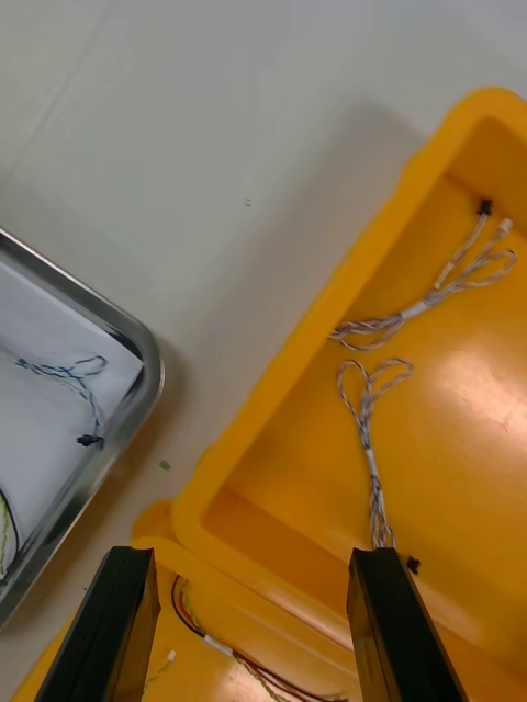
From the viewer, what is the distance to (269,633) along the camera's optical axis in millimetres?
322

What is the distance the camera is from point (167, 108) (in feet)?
0.923

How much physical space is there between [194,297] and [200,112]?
0.121 metres

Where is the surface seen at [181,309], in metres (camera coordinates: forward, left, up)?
(0.297, 0.049, 0.028)

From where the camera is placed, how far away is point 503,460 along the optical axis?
314mm

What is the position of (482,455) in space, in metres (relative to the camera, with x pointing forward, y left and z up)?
(0.313, -0.166, -0.077)

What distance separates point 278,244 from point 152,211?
0.087 m

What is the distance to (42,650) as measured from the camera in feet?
1.043

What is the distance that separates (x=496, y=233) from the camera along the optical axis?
0.973 ft

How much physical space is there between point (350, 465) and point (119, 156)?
264 mm

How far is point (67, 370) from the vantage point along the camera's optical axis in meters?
0.293

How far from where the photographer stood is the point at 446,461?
12.29 inches

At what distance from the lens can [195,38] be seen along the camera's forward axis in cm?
27.7

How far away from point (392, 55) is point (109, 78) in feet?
0.612

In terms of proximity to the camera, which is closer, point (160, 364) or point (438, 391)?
point (160, 364)

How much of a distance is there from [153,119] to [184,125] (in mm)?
21

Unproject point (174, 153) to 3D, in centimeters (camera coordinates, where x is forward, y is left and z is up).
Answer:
(28.5, 5.3, 13.1)

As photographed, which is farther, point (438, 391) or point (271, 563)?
point (438, 391)

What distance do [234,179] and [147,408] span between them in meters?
0.161

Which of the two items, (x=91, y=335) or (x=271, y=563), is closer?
(x=271, y=563)

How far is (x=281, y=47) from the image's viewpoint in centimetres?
28.0
